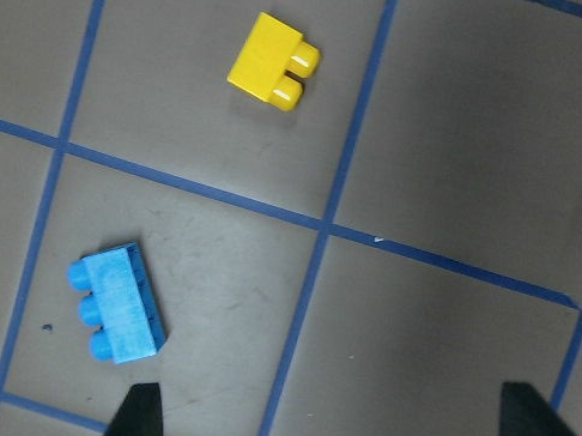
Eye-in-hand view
For a vector drawn from the yellow block at pixel (273,49) to the blue block at pixel (119,304) in image coordinates, does its horizontal component point left or right? Return JSON.
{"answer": "left"}

If a strip of tape covers one side edge of the picture far enough to hide the yellow block at pixel (273,49) but not the blue block at pixel (119,304), which edge is it on: left or right? Return JSON.
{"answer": "right"}

